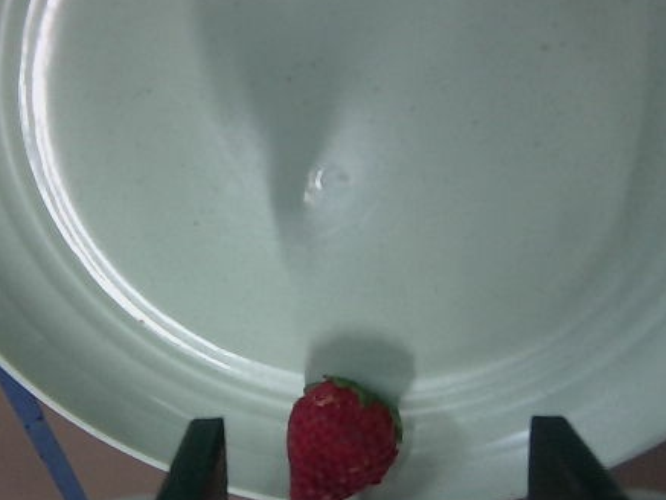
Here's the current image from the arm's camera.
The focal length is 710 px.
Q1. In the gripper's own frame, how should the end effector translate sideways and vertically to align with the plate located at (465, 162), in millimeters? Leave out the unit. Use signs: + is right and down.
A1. [19, -62]

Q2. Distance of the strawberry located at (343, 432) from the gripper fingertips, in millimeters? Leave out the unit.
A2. 29

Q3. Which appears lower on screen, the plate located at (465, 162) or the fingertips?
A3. the fingertips

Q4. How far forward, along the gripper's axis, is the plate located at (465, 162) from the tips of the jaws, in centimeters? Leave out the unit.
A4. 1.0

